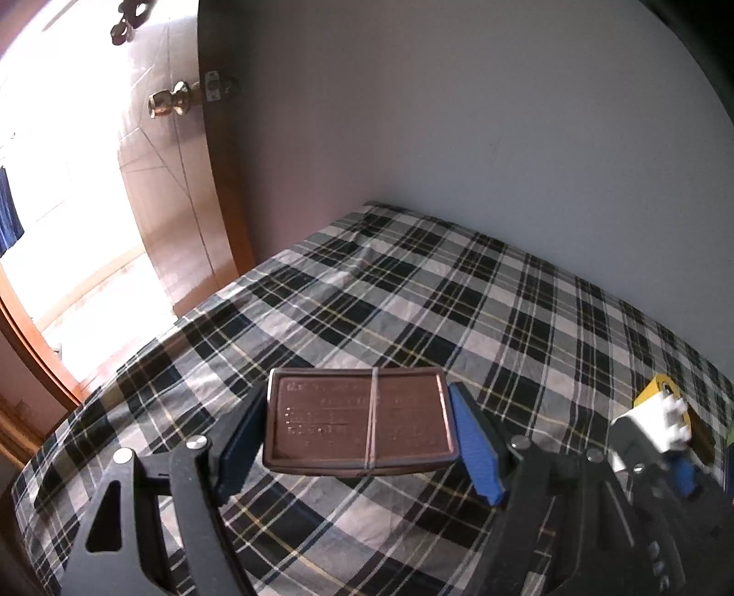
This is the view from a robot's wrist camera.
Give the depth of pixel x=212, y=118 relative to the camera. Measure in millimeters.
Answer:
315 mm
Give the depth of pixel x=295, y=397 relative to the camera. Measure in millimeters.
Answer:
103 mm
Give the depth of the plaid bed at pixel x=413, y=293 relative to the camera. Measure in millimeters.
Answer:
231 mm
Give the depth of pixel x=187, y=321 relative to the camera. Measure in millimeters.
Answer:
204 mm
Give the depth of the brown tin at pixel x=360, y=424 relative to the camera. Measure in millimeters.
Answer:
97 mm
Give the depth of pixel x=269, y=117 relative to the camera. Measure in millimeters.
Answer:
399 mm
